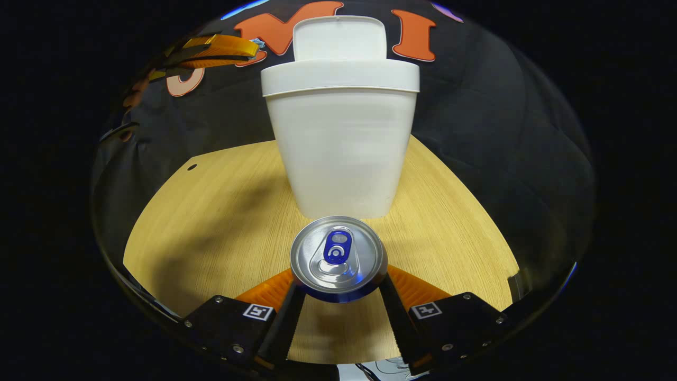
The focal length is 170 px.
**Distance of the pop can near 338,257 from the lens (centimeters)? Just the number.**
9.9

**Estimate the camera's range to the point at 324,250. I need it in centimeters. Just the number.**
10.2

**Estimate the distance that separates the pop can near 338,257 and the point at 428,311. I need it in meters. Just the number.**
0.066

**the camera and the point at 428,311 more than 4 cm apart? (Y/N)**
Y

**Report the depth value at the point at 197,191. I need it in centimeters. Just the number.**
36.3

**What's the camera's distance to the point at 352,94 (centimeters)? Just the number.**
14.5

